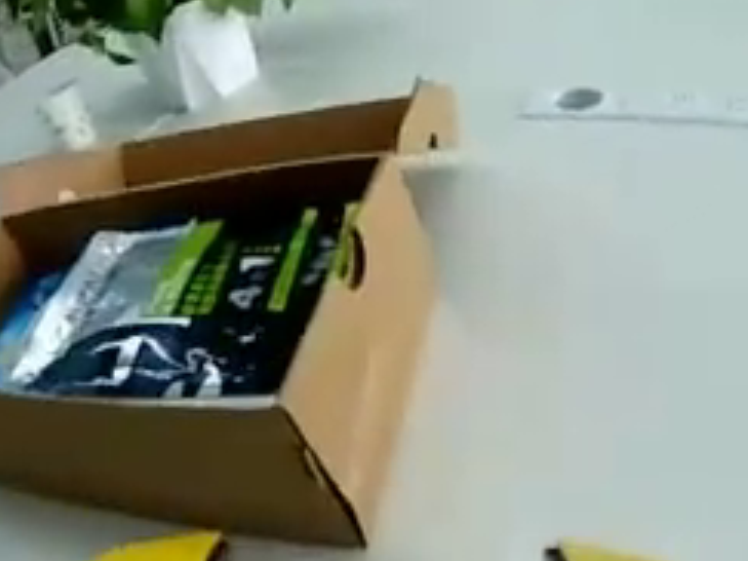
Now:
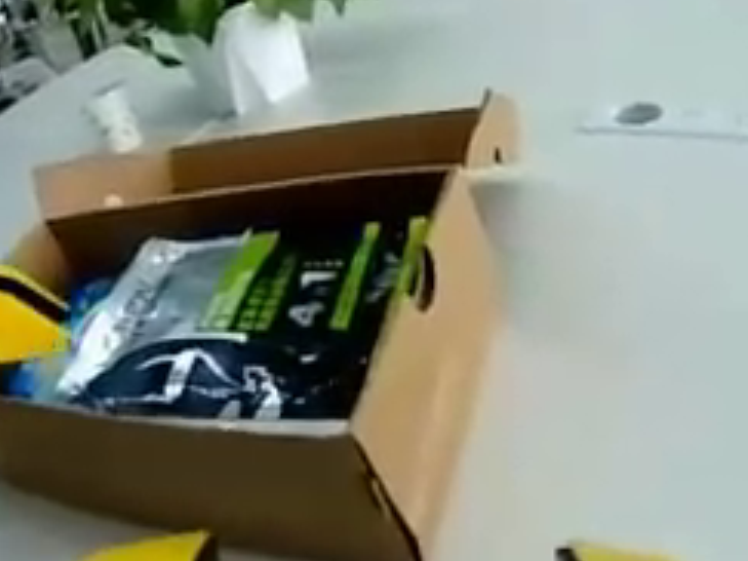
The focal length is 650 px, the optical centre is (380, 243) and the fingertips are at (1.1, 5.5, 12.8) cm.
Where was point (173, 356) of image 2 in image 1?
[121, 341]
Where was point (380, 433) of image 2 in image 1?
[310, 406]
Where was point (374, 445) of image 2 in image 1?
[304, 417]
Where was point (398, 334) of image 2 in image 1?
[326, 311]
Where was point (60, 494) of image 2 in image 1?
[21, 482]
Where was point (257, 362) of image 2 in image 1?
[199, 344]
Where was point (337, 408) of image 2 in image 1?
[268, 383]
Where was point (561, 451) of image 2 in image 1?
[499, 427]
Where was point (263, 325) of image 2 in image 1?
[205, 308]
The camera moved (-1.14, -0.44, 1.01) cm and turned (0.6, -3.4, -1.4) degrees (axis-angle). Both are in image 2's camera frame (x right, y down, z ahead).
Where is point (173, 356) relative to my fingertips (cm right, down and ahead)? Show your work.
Match in image 1: (121, 341)
Lens distortion: too large to triangulate
Depth by eye ≈ 26.3 cm
Right of the camera ≈ -8.8 cm
Down from the camera ≈ 4.7 cm
From the fingertips = (right, down, depth) - fingertips = (-8.8, 4.7, 26.3) - (1.1, 5.5, 12.8) = (-9.9, -0.8, 13.5) cm
If I closed now, would that point be between the fingertips? no
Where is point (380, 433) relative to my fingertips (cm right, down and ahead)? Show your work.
Match in image 1: (310, 406)
Lens distortion: small
Without the rotation = (310, 406) rotated by (-0.6, 3.4, 1.4) degrees = (345, 411)
Shift in x = 345 - 380 = -35 px
Pixels from centre = 345 - 380 = -35 px
Depth = (focal length * move right - pixels from centre * move ahead) / shift = (650 * (-1.14) - (-35) * 1.01) / (-35) = (-741 - (-35.35)) / (-35) = -705.65 / (-35) = 20.2 cm
Right of the camera = (x - centre x) * depth / focal length = (380 - 380) * 20.2 / 650 = 0.0 cm
Down from the camera = (y - centre y) * depth / focal length = (433 - 243) * 20.2 / 650 = 5.9 cm
From the fingertips = (right, down, depth) - fingertips = (0.0, 5.9, 20.2) - (1.1, 5.5, 12.8) = (-1.1, 0.4, 7.4) cm
If I closed now, would that point be between the fingertips? no
